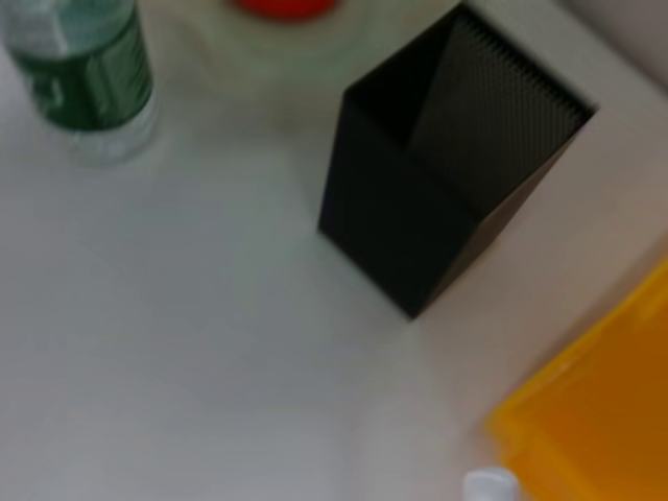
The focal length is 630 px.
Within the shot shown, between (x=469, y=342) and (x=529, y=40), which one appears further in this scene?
(x=529, y=40)

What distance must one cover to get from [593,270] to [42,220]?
288mm

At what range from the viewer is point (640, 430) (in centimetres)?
30.7

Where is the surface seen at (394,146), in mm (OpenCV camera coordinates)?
(19, -38, 230)

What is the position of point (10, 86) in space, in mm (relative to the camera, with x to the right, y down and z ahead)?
(-182, -91, 351)

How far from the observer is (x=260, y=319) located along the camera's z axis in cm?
31.1

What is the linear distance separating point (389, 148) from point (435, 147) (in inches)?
3.91

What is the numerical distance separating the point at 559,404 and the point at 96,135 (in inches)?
10.16

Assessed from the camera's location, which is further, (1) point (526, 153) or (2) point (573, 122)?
(1) point (526, 153)

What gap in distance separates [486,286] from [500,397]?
5.8cm

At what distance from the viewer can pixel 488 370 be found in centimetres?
31.4

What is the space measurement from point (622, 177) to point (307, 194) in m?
0.185

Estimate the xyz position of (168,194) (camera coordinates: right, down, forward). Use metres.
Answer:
(-0.091, -0.030, 0.334)

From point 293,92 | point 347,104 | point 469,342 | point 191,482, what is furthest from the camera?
point 293,92

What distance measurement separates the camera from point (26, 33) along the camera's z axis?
0.813 feet

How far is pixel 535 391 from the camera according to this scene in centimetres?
23.6

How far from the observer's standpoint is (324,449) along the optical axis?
11.41 inches

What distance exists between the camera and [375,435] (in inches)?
11.60

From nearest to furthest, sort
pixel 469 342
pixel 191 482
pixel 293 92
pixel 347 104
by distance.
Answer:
pixel 347 104 → pixel 191 482 → pixel 469 342 → pixel 293 92

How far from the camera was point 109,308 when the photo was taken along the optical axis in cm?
30.5

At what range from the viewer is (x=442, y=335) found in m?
0.318

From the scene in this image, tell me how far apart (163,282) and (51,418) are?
0.077 meters
